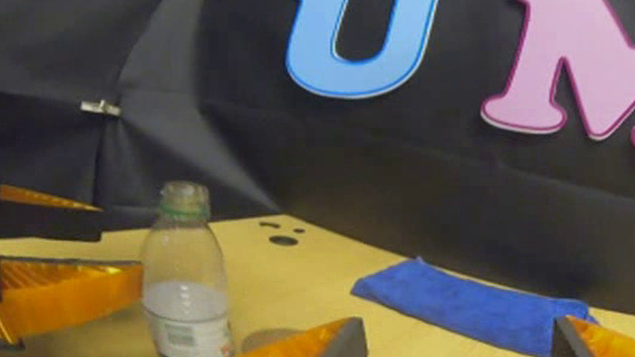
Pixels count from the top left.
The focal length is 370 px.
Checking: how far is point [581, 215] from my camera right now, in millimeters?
409 millimeters.

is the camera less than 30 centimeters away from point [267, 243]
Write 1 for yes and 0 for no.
0

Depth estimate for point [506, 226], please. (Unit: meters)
0.496 meters.

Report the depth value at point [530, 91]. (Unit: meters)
0.422 meters.

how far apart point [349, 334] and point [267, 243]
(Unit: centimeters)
56.2 centimeters.

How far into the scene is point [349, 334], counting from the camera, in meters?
0.134 meters.

